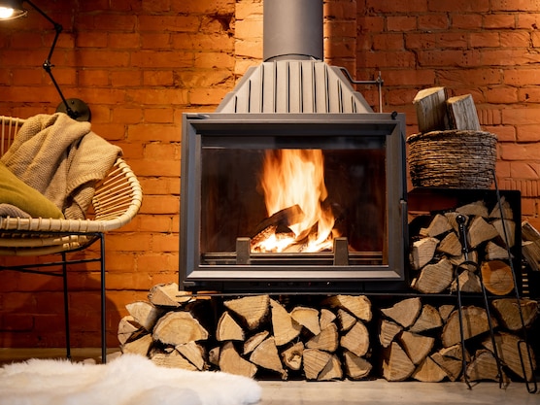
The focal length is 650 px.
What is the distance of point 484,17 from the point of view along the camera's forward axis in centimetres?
272

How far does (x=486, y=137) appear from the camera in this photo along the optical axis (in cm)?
203

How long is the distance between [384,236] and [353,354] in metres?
0.37

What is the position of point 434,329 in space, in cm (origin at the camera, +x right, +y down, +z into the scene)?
(49, 38, 195)

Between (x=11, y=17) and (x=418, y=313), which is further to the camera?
(x=11, y=17)

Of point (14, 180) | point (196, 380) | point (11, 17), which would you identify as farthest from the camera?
point (11, 17)

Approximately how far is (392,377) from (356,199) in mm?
547

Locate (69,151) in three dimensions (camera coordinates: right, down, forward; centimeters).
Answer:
(-69, -17, 221)

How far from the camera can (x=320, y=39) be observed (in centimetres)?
229

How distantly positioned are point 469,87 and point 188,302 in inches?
59.2

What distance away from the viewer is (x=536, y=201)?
264 centimetres

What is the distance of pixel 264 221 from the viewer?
81.0 inches

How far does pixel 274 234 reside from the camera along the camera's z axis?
2063 mm

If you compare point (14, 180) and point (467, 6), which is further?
point (467, 6)

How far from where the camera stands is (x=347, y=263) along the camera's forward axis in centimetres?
196

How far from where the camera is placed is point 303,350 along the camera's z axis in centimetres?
190

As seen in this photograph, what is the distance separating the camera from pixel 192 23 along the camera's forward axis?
2.75 meters

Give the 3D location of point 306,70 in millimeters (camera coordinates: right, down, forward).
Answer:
(123, -446, 2190)

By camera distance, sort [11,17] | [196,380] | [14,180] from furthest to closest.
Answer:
[11,17] > [14,180] > [196,380]

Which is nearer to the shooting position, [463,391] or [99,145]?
[463,391]

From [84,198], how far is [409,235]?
108cm

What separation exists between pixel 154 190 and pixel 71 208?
55cm

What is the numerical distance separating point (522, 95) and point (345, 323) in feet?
4.54
